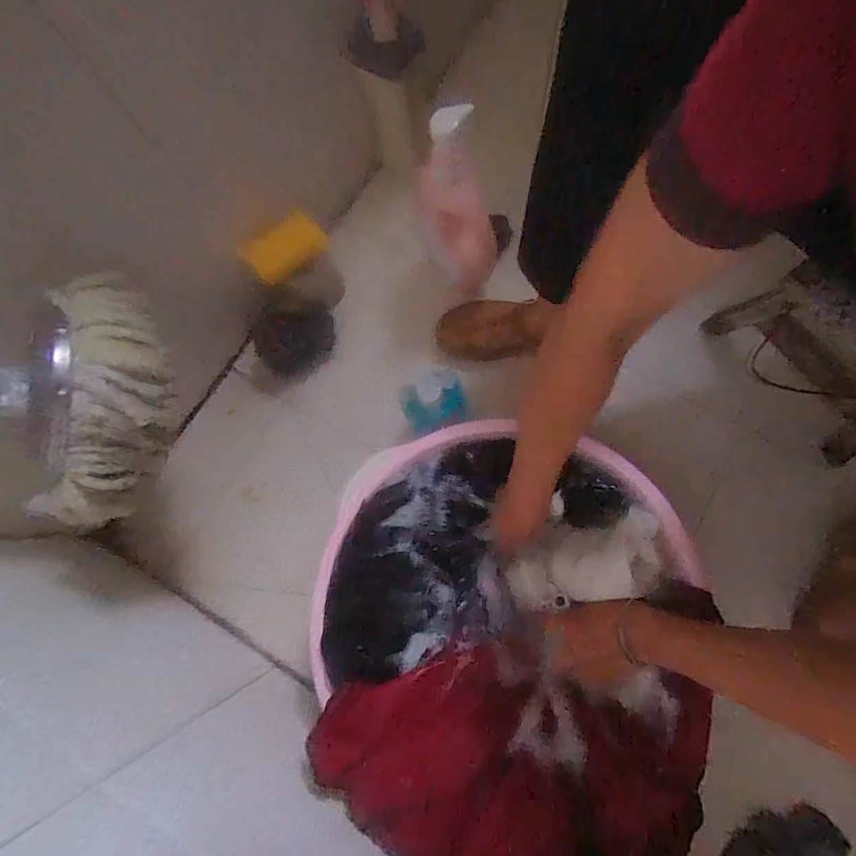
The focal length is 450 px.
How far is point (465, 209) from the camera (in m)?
0.544
